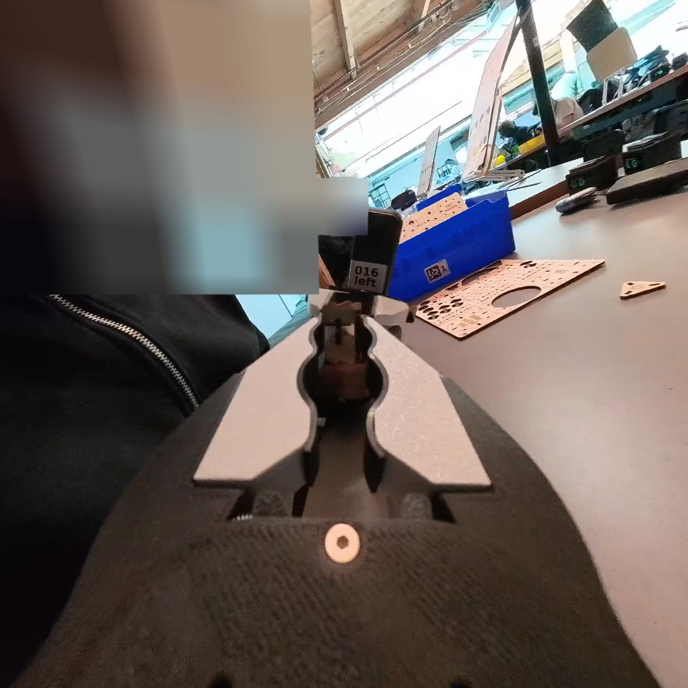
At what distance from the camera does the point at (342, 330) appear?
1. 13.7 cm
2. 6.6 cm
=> 1.
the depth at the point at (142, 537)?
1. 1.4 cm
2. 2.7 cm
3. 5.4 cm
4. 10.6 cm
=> 3.
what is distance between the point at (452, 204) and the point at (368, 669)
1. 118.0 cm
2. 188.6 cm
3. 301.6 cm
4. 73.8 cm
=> 4.
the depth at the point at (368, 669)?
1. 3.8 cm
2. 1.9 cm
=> 1.
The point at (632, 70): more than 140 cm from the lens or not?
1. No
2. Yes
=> 2.
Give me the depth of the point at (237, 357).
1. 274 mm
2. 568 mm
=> 1.
